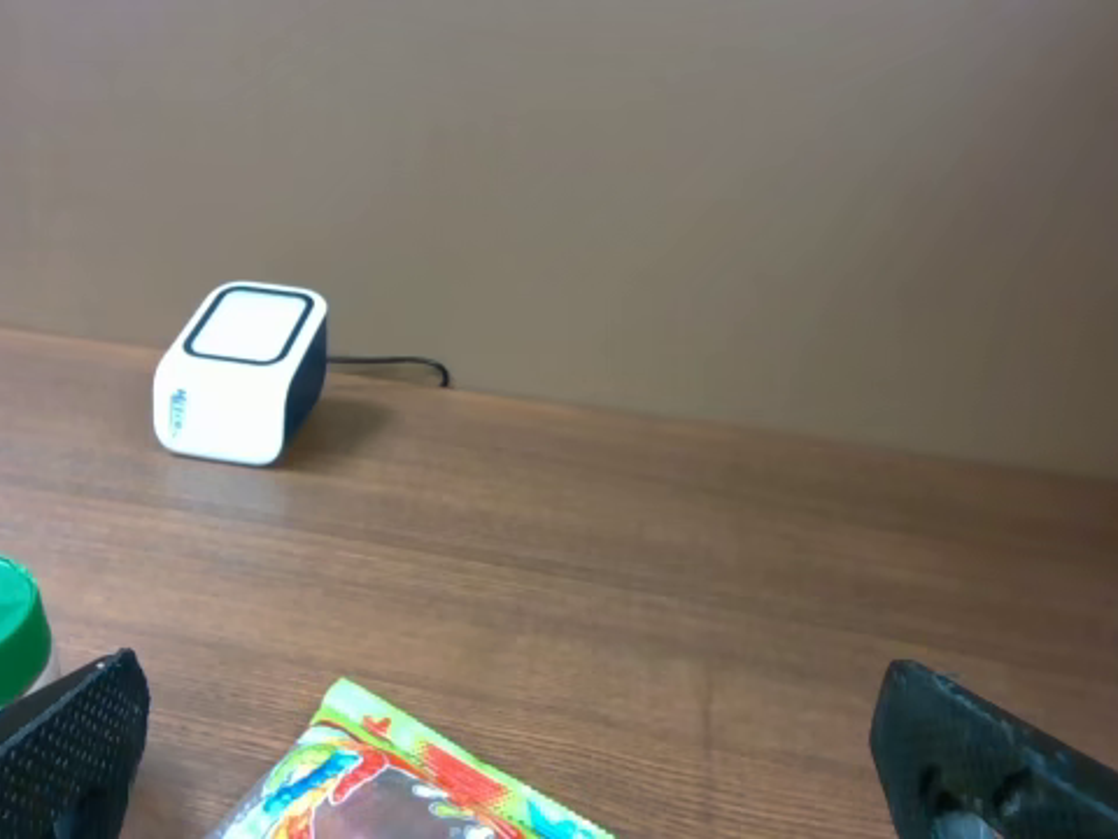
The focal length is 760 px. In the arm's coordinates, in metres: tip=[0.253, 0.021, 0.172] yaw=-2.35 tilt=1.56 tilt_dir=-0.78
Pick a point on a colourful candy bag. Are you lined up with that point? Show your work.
Colourful candy bag: at (373, 779)
Where the gripper would land if lowered straight down: below the picture
Offset right in the picture: about -0.031 m
Offset up in the picture: about 0.103 m
Picture right, in the arm's axes = (cos(yaw), sin(yaw)) = (cos(-2.35), sin(-2.35)) = (-0.703, -0.711)
Picture up, in the arm's axes = (-sin(yaw), cos(yaw)) = (0.711, -0.703)
Move = offset right * picture right + offset up * picture up = -0.031 * (-0.703, -0.711) + 0.103 * (0.711, -0.703) = (0.095, -0.050) m
New position = tip + move = (0.253, 0.021) + (0.095, -0.050) = (0.348, -0.029) m
Length of the move = sqrt(0.095^2 + (-0.050)^2) = 0.107 m
Lined up (within 0.02 m)? 0.107 >= 0.02, so no
